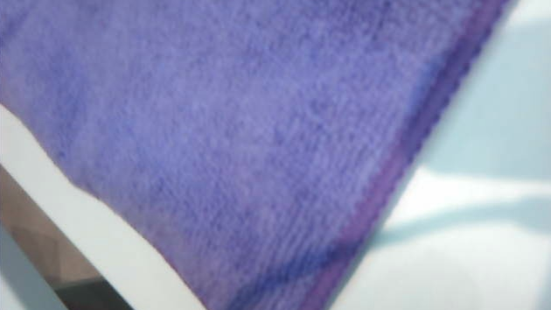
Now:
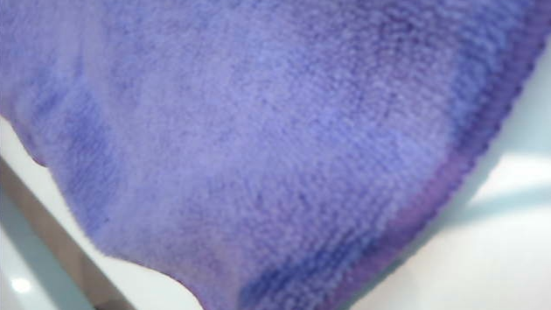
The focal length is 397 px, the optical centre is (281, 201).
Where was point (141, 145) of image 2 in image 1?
[105, 71]
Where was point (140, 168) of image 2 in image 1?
[103, 96]
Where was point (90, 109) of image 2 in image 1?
[48, 32]
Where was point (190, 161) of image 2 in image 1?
[161, 86]
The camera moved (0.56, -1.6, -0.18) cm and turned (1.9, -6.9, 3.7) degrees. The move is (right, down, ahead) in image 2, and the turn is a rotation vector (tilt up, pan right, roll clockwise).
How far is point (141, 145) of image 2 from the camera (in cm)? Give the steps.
In image 1: (105, 71)
Lens distortion: small
Corrected for the turn = (105, 71) rotated by (-1.9, 6.9, -3.7) degrees = (154, 100)
Parallax in y = 100 − 145 = -45 px
Pixels from centre = 100 − 201 = -101 px
Depth = (focal length × move down − pixels from centre × move ahead) ÷ parallax = (397 × (-1.6) − (-101) × (-0.18)) ÷ (-45) = (-635.2 − 18.18) ÷ (-45) = -653.38 ÷ (-45) = 14.5 cm
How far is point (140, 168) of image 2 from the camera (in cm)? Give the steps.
In image 1: (103, 96)
Lens distortion: small
Corrected for the turn = (103, 96) rotated by (-1.9, 6.9, -3.7) degrees = (153, 124)
Parallax in y = 124 − 168 = -44 px
Pixels from centre = 124 − 201 = -77 px
Depth = (focal length × move down − pixels from centre × move ahead) ÷ parallax = (397 × (-1.6) − (-77) × (-0.18)) ÷ (-44) = (-635.2 − 13.86) ÷ (-44) = -649.06 ÷ (-44) = 14.8 cm
